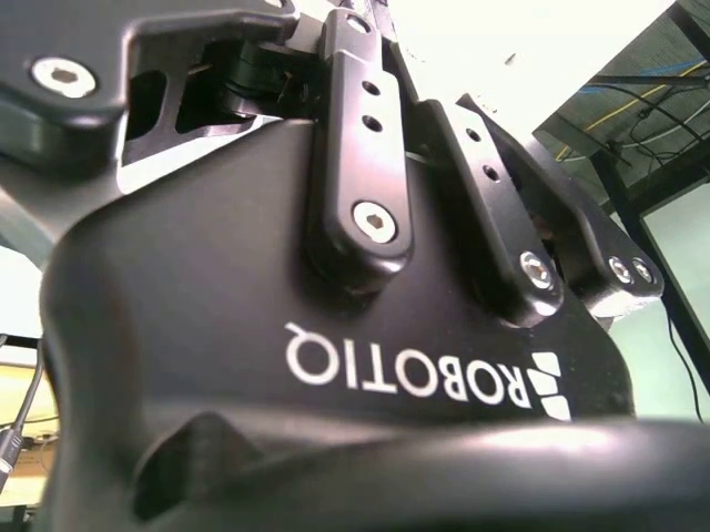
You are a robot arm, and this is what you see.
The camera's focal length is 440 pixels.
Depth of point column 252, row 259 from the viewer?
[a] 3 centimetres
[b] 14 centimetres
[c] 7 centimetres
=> [c]
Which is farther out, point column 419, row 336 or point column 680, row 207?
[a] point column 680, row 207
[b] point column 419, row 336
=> [a]
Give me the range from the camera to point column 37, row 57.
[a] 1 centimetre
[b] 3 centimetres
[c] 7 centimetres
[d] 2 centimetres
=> [c]
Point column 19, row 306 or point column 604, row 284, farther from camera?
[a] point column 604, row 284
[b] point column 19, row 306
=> [b]
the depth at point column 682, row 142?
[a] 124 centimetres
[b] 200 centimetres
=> [a]
